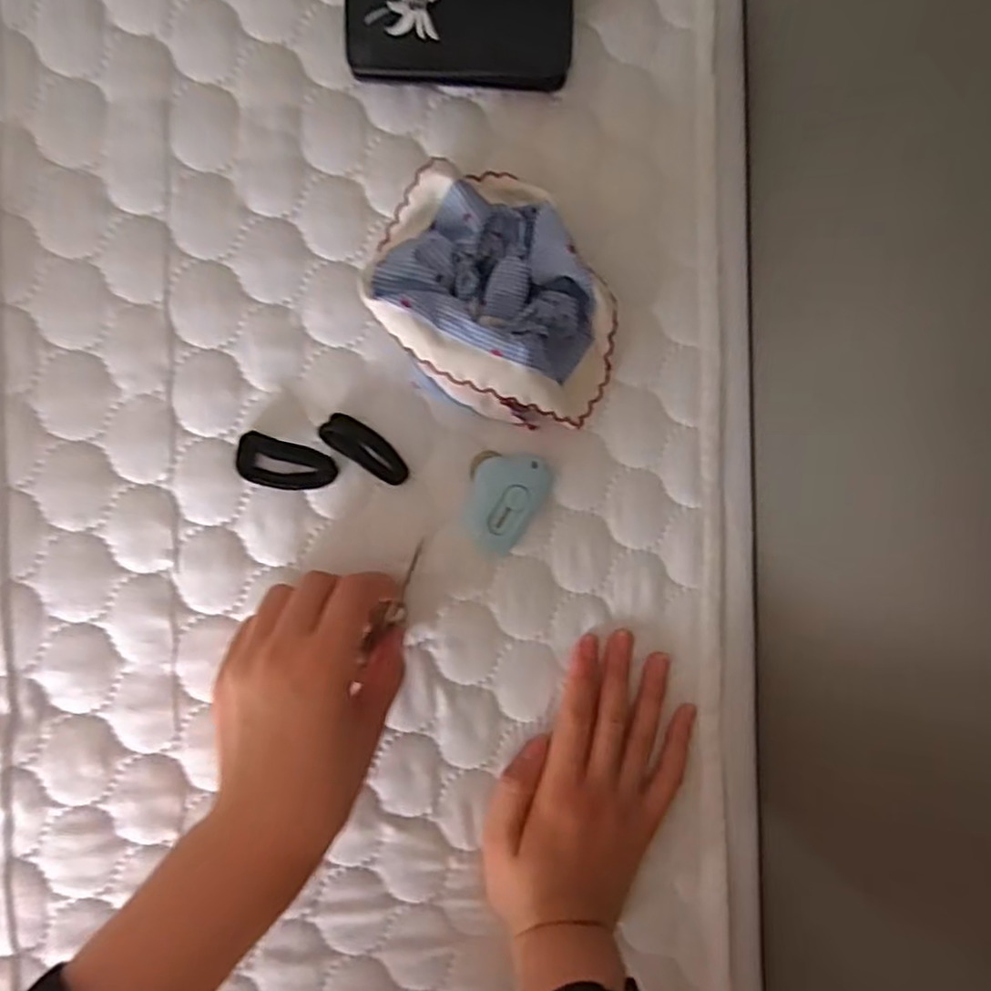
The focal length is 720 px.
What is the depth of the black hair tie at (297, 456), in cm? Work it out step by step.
Endpoints: (236, 451), (335, 480)
Actual size: about 5.1 cm
Size in the image = sqrt((335 - 236)^2 + (480 - 451)^2) = 103 px
Depth = focal length * actual size / size in the image = 720 * 5.1 / 103 = 35.7 cm
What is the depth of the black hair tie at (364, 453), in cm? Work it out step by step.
Endpoints: (323, 423), (408, 477)
Actual size: about 5.1 cm
Size in the image = sqrt((408 - 323)^2 + (477 - 423)^2) = 101 px
Depth = focal length * actual size / size in the image = 720 * 5.1 / 101 = 36.4 cm
